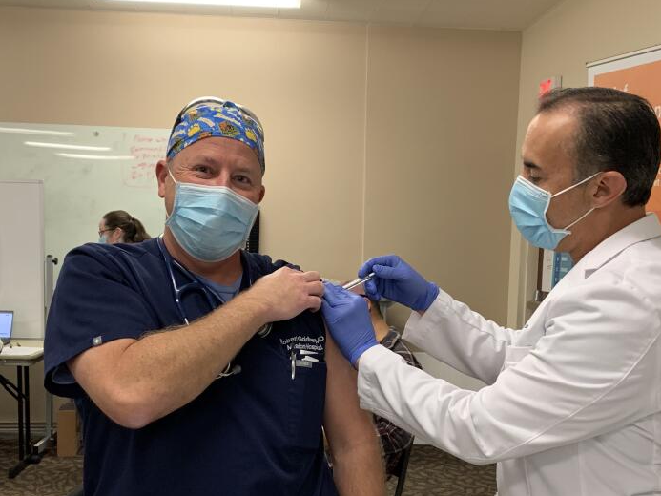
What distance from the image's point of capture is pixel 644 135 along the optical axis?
1291 millimetres

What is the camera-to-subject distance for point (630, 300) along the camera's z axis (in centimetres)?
114

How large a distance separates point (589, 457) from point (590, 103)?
1.98 feet

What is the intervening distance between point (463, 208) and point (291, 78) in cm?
151

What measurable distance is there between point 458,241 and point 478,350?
378 centimetres

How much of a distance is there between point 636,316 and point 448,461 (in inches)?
153

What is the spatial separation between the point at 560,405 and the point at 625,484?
175 millimetres

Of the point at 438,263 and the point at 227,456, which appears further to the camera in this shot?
the point at 438,263

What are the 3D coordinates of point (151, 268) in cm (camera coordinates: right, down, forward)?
(-28, 3, 118)

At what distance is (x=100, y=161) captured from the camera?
520 cm

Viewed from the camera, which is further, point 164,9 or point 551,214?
point 164,9

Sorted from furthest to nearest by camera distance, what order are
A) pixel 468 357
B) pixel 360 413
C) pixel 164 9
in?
pixel 164 9
pixel 468 357
pixel 360 413

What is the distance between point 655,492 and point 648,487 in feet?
0.06

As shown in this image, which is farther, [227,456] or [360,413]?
[360,413]

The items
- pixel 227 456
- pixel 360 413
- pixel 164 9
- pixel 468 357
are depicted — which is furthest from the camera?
pixel 164 9

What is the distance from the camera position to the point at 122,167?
17.1ft

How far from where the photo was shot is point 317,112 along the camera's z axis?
17.3ft

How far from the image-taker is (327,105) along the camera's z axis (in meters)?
5.29

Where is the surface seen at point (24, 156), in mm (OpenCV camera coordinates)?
(-2079, -608, 5176)

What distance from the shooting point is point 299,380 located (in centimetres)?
114

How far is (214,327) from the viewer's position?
1027 mm

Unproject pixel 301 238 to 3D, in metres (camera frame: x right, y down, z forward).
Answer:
(-0.20, -0.06, 5.31)

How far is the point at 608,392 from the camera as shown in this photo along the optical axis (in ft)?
3.69
